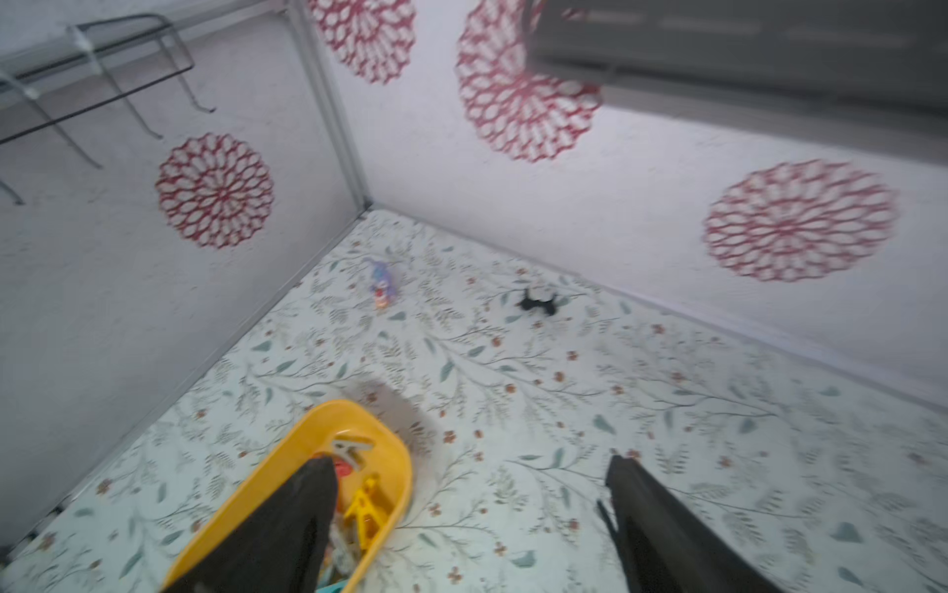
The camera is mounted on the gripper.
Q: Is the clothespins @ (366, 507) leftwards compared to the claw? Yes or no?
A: Yes
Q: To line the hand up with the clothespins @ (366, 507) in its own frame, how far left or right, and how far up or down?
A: To line the gripper up with the clothespins @ (366, 507) in its own frame, it should move 0.12 m left and 0.30 m down.
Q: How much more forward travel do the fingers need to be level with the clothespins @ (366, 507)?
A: The gripper's remaining advance to be level with the clothespins @ (366, 507) is 0.18 m.
